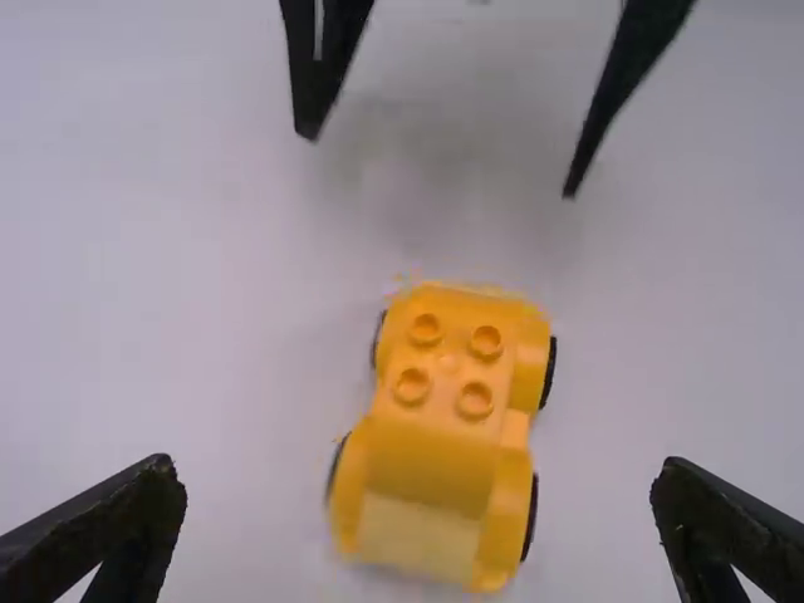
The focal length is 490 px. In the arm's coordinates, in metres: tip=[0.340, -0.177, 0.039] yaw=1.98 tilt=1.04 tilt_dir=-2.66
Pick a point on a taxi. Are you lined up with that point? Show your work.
Taxi: at (442, 434)
Spot straight below the gripper: (434, 522)
Gap right in the picture ≈ 0.004 m
Gap up in the picture ≈ 0.019 m
Picture right, in the arm's axes = (cos(yaw), sin(yaw)) = (cos(1.98), sin(1.98)) = (-0.398, 0.917)
Picture up, in the arm's axes = (-sin(yaw), cos(yaw)) = (-0.917, -0.398)
Move = gap right · picture right + gap up · picture up = 0.004 · (-0.398, 0.917) + 0.019 · (-0.917, -0.398) = (-0.019, -0.004) m
Goal = tip + move = (0.340, -0.177) + (-0.019, -0.004) = (0.321, -0.181) m
Distance to move = √((-0.019)² + (-0.004)²) = 0.019 m
Lined up (within 0.02 m)? 0.019 < 0.02, so yes
